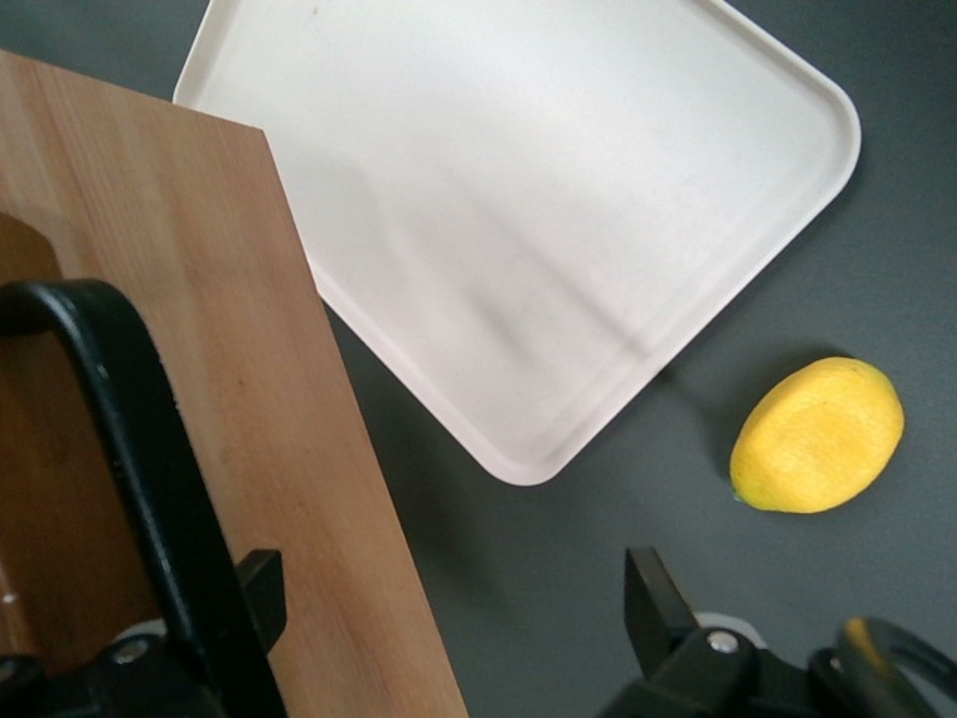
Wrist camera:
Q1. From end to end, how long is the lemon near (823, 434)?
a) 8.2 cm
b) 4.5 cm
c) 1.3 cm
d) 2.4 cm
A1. a

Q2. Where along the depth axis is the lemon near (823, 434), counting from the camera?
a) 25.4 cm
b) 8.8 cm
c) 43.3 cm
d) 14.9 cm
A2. a

